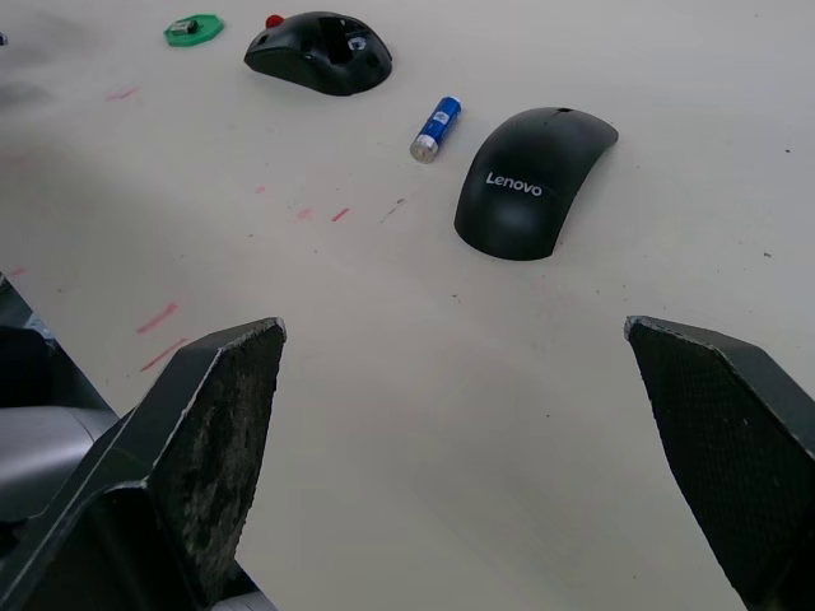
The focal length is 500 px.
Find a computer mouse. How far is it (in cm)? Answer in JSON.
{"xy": [530, 168], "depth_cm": 21.7}
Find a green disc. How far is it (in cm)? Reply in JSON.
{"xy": [199, 28], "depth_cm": 40.1}
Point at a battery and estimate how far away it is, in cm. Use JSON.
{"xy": [437, 127], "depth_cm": 27.0}
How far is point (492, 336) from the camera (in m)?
0.198
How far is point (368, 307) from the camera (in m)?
0.215
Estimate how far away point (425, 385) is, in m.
0.188
